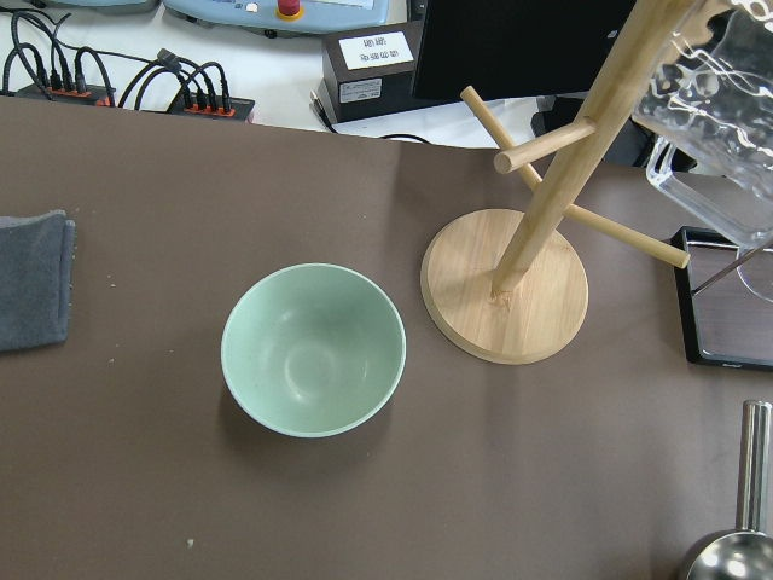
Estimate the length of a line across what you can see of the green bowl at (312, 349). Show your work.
Real span: about 13.3 cm
Opposite edges: (221, 350), (405, 350)
Span in the image = 405 - 221 = 184 px
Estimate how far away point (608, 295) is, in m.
0.51
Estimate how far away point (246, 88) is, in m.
0.71
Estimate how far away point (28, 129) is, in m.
0.54
